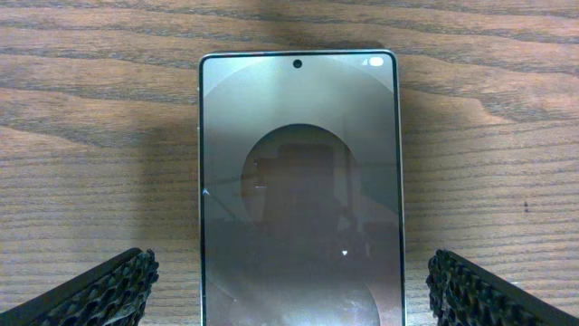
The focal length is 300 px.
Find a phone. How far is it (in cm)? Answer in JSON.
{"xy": [302, 206], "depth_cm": 11.1}
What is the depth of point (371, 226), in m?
0.112
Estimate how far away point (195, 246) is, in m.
0.117
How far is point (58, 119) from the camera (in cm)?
11.8
